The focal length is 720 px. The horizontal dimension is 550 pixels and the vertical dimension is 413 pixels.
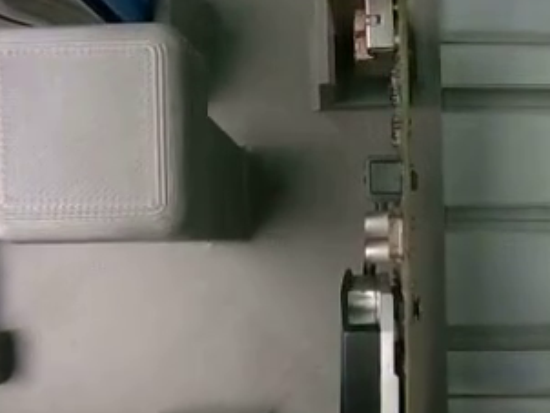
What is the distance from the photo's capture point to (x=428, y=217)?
23.4 cm

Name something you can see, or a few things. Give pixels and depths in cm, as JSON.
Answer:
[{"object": "gpu", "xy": [381, 344], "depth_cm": 15.6}, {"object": "tray", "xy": [137, 344], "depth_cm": 24.5}]

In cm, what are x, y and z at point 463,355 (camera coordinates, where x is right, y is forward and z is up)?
(6.4, 23.7, -5.1)

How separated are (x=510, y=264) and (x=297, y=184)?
7.7cm

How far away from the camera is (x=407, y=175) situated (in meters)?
0.157

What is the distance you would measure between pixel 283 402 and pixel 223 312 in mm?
37

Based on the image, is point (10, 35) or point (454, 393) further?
point (454, 393)

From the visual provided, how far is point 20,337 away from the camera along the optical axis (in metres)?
0.249

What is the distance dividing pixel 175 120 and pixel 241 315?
0.497 ft

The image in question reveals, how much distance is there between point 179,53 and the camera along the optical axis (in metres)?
0.100

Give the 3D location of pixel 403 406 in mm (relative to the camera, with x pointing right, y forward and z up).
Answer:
(29, 156, -45)

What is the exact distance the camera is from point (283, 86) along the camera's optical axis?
9.54 inches

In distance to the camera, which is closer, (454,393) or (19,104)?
(19,104)

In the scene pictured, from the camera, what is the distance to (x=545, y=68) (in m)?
0.237

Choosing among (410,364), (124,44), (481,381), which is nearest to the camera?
(124,44)

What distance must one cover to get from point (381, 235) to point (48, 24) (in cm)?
9.1

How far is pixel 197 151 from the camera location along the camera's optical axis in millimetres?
107

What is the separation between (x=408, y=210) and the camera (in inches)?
6.23
